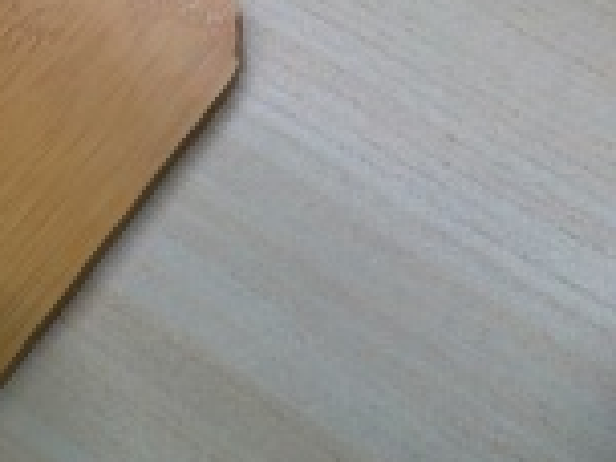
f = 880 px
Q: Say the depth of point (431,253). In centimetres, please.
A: Close to 11 cm.
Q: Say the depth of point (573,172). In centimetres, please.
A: Close to 12 cm.
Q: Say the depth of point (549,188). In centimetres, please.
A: Close to 11 cm.
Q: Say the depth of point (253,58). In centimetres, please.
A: Close to 12 cm.
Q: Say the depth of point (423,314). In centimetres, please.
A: Close to 11 cm.
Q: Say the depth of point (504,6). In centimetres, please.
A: Close to 13 cm.
